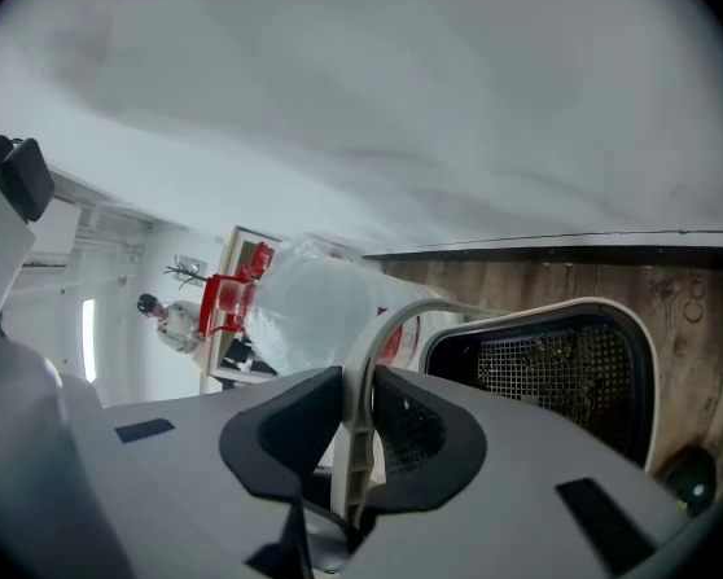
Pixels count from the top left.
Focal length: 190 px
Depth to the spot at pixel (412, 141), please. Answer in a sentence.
The depth of the spot at pixel (412, 141) is 15.5cm.
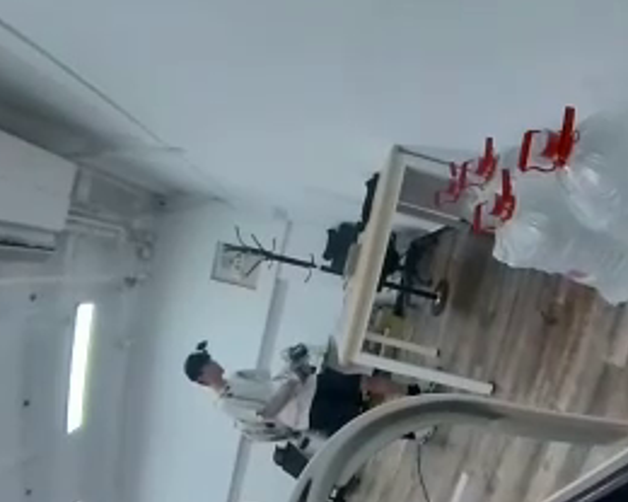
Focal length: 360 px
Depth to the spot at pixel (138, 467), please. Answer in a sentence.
The depth of the spot at pixel (138, 467) is 297.1cm.
